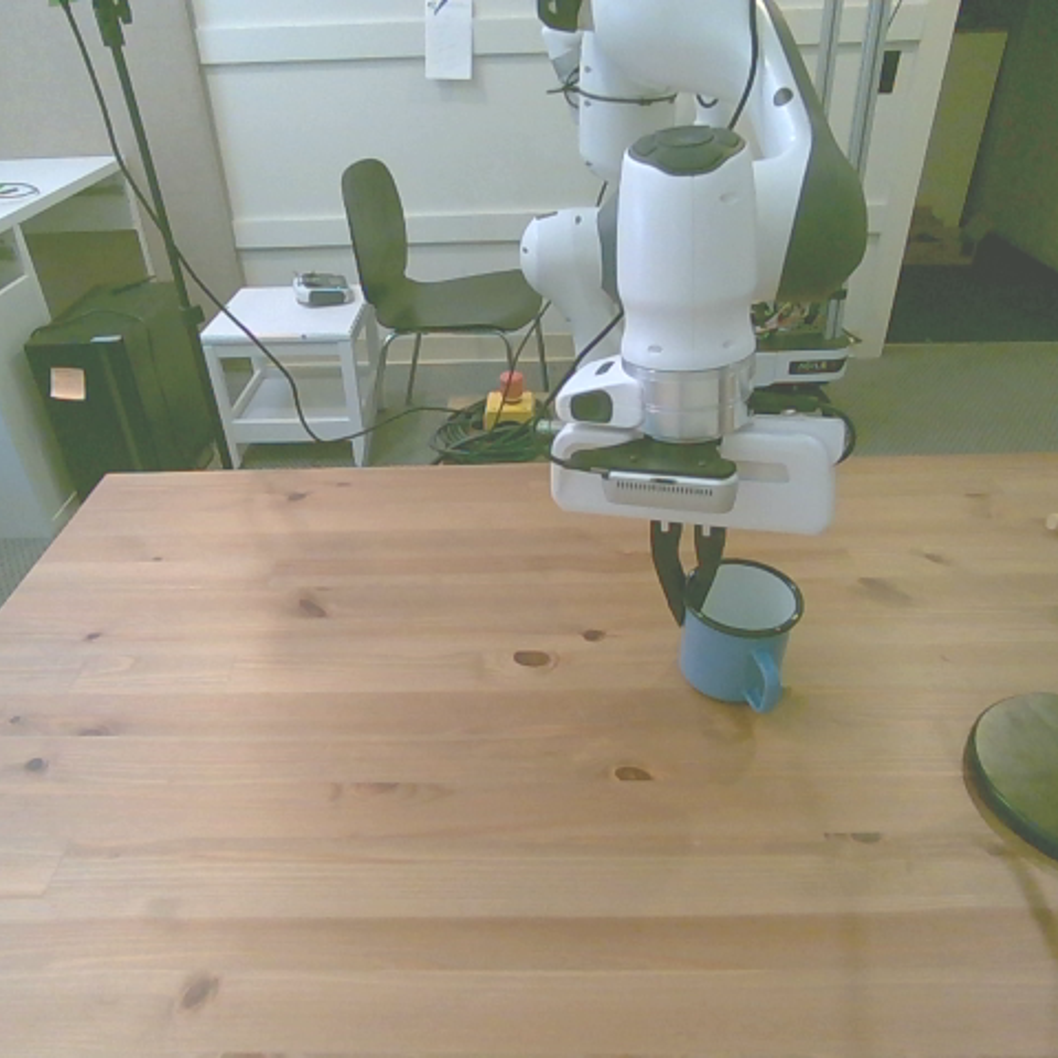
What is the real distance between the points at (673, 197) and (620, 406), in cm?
13.6
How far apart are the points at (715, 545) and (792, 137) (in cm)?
29.1
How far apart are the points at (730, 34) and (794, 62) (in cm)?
5.4
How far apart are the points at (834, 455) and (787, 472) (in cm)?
3.1
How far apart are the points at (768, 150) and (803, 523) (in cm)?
28.4
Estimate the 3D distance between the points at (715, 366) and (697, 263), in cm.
6.9
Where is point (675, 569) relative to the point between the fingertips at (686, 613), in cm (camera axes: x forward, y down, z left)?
-3.0, -3.6, 1.5
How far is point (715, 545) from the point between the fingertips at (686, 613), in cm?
7.7
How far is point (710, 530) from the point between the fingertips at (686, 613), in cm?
8.8
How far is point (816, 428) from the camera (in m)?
0.56
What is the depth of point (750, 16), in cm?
63.5
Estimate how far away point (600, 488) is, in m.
0.63
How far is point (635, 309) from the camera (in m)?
0.54
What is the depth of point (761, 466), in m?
0.58
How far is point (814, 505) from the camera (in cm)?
57.3
